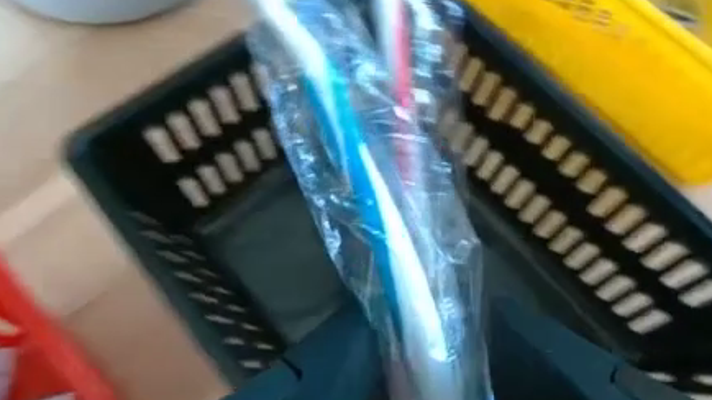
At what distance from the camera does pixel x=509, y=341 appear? Approximately 8.7 centimeters.
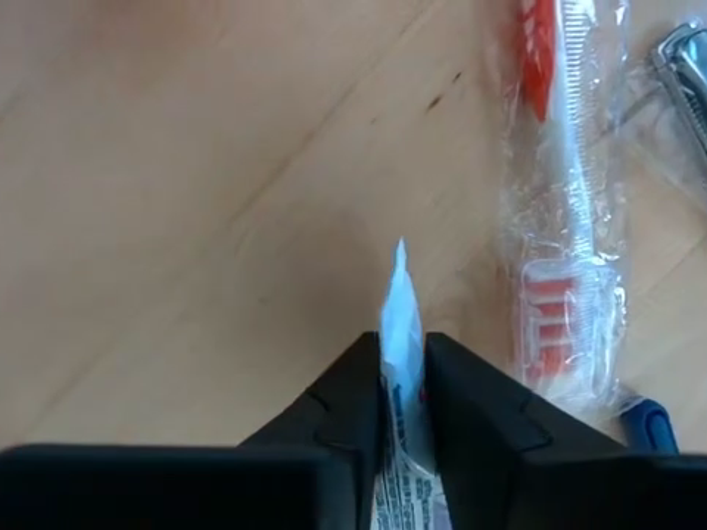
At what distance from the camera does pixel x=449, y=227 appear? Approximately 11.9 centimeters.
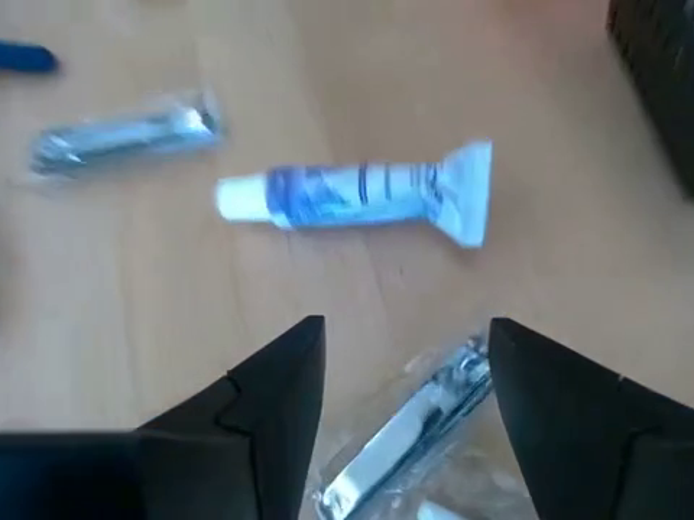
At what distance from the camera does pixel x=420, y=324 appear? Approximately 16.3 centimeters.
